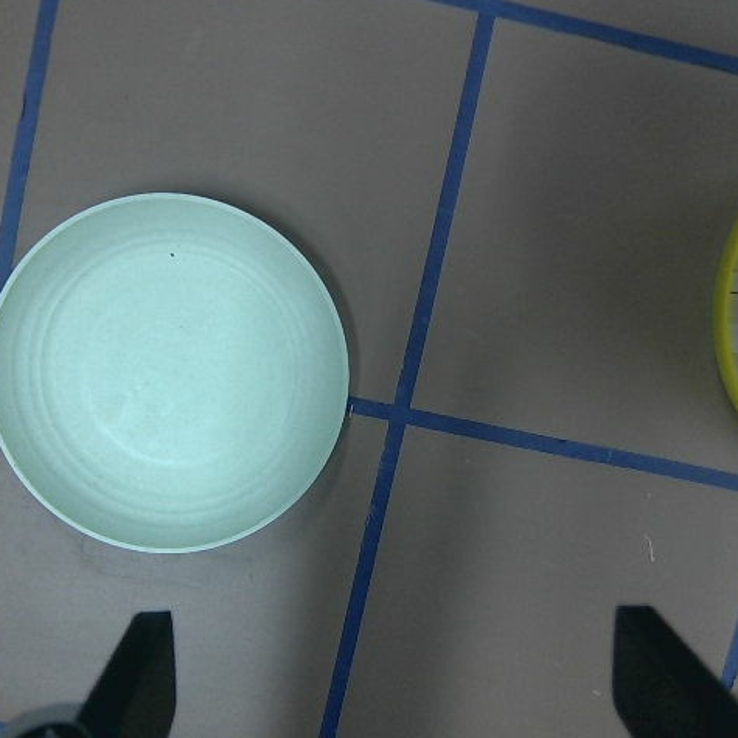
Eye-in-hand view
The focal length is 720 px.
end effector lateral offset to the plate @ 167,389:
Left by 11.1cm
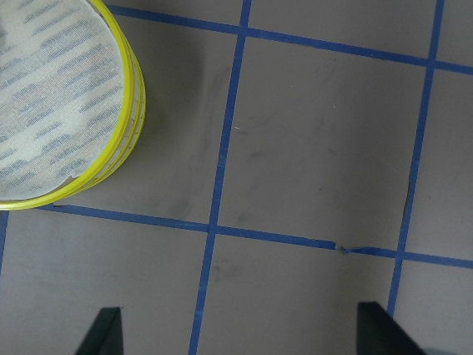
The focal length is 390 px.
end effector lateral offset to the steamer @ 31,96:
Left by 17.9cm
